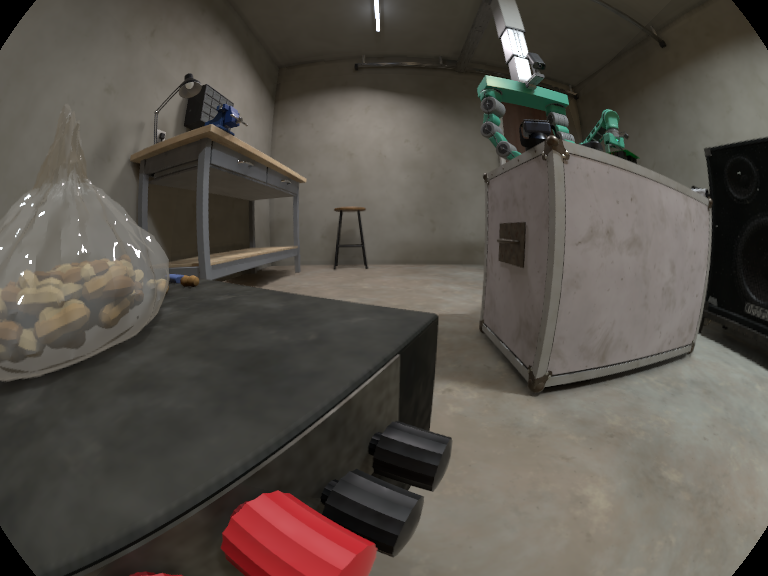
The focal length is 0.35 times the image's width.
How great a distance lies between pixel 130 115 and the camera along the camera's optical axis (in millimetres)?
797

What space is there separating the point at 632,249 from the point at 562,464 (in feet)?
1.63

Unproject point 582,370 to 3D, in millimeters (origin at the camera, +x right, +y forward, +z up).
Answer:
(471, 506, -196)

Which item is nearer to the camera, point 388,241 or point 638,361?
point 638,361

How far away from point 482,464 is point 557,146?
591mm

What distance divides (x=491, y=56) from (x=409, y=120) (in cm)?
139.6

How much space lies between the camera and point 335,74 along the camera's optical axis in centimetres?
253.7

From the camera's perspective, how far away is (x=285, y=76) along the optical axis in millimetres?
2535

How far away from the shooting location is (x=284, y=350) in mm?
144

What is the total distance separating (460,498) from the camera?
28.8cm

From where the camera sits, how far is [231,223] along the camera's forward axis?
2111 millimetres

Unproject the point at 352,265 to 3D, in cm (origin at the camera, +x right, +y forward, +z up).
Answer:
(-33.9, 291.4, 24.2)

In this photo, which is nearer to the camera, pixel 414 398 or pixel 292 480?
pixel 292 480

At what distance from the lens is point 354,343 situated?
6.18 inches

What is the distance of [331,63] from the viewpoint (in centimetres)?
250.1

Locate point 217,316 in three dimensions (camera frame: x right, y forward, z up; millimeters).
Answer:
(-142, 201, -24)

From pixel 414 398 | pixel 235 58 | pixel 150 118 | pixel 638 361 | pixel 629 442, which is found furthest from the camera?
pixel 235 58

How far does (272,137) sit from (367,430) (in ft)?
11.32

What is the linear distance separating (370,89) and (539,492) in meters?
3.50

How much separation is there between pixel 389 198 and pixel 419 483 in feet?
9.66

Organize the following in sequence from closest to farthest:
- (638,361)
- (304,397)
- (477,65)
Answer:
(304,397) → (638,361) → (477,65)

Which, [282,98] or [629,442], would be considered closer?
[629,442]

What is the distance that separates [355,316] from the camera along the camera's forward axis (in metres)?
0.21
